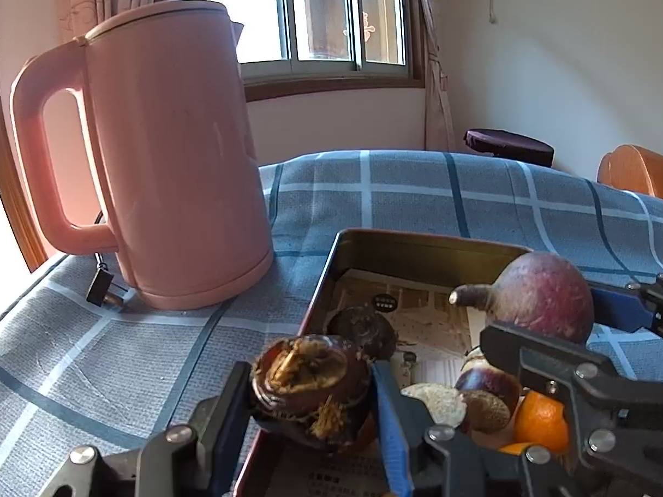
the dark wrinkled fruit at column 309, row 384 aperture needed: 3.7 cm
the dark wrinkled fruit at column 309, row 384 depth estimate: 9.9 cm
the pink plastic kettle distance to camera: 16.9 cm
